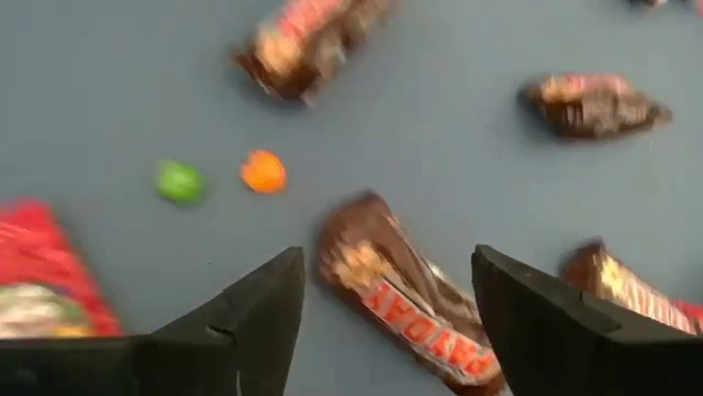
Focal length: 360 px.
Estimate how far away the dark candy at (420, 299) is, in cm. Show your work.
Real size ~ 3.1 cm
Opposite edges: (387, 329), (446, 276)
Apparent size = sqrt((446 - 387)**2 + (329 - 276)**2) = 79 px
Depth = focal length * real size / apparent size = 360 * 3.1 / 79 = 14.1 cm
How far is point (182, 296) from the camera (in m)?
0.125
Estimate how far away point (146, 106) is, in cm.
13.8
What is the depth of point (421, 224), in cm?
16.6
